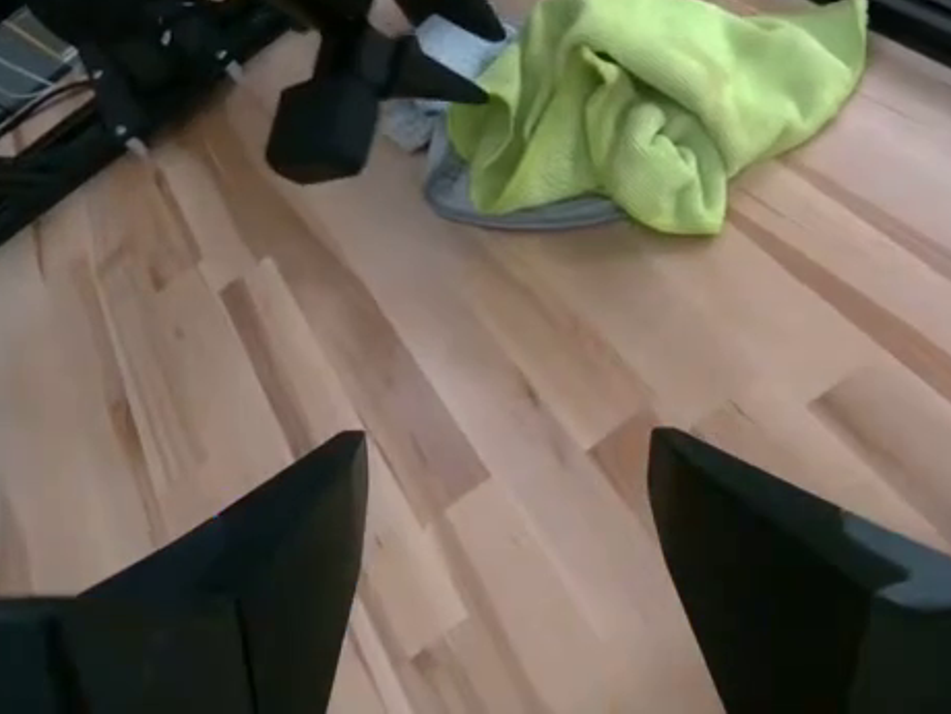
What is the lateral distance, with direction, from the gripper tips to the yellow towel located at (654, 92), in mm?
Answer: right: 97
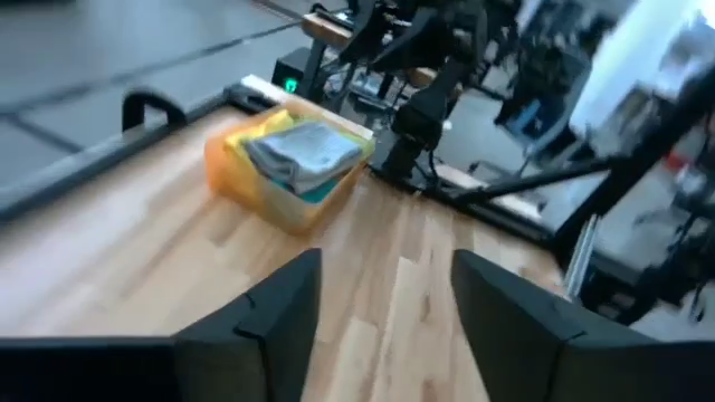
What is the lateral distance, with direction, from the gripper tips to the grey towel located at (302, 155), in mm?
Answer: left: 95
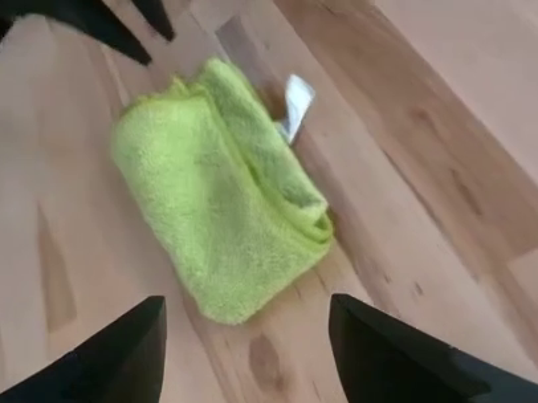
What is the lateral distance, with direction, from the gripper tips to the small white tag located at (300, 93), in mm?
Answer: right: 42
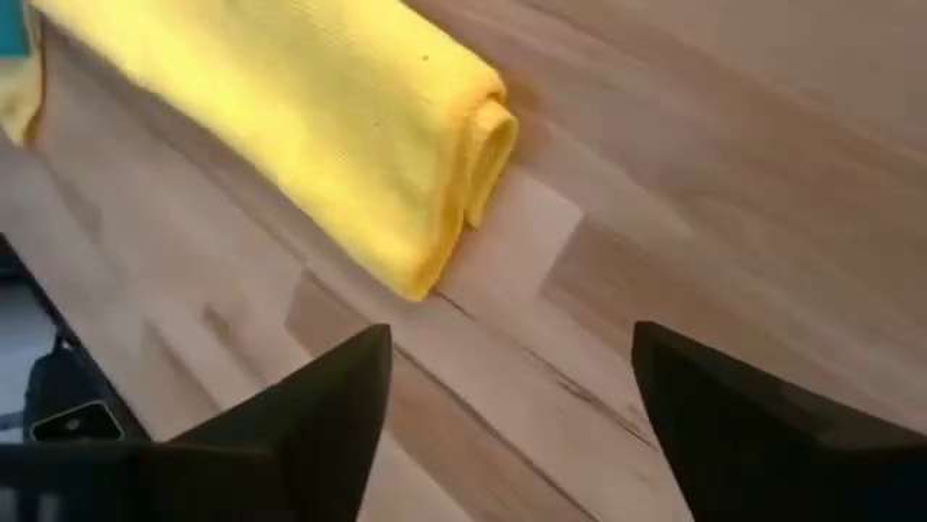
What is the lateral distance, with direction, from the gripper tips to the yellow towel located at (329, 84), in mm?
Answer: left: 61
